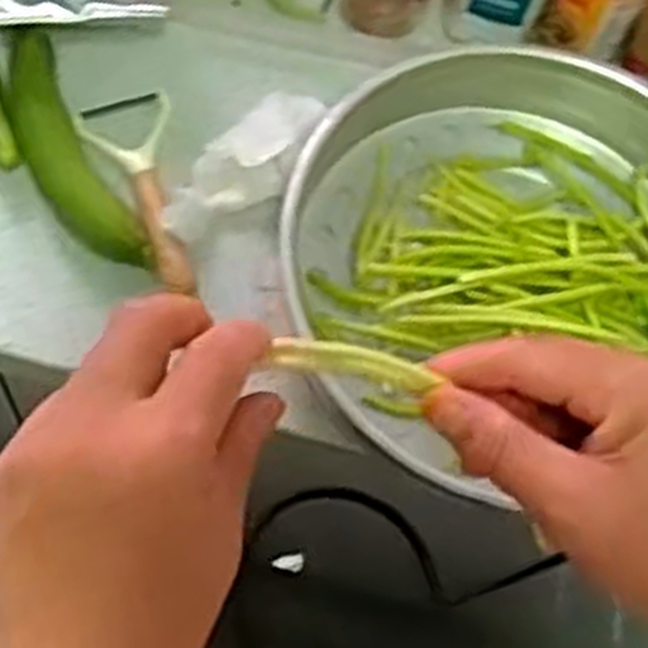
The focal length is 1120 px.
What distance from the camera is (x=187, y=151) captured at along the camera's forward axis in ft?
2.198

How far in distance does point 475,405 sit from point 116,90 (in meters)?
0.376

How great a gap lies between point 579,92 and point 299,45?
0.170 meters

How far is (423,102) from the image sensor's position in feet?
2.253

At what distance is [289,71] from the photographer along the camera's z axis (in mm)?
700

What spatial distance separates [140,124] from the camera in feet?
2.192

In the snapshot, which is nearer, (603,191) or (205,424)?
(205,424)

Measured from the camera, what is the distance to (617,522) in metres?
0.366

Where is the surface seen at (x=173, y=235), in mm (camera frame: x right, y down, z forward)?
(-84, -49, 629)

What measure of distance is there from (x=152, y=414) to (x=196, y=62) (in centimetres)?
41.7

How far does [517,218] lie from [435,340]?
0.086 meters

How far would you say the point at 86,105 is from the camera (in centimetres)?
66.9

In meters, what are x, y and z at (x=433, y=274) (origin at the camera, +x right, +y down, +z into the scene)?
(0.059, -0.029, 0.642)

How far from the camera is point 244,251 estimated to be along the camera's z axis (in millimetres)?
644

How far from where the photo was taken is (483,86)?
673 mm

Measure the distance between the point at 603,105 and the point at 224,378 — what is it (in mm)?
397

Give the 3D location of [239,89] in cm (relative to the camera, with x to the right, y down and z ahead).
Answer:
(-5.2, -14.6, 69.2)

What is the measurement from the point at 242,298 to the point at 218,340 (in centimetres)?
29.3

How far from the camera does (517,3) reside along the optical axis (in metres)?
0.670
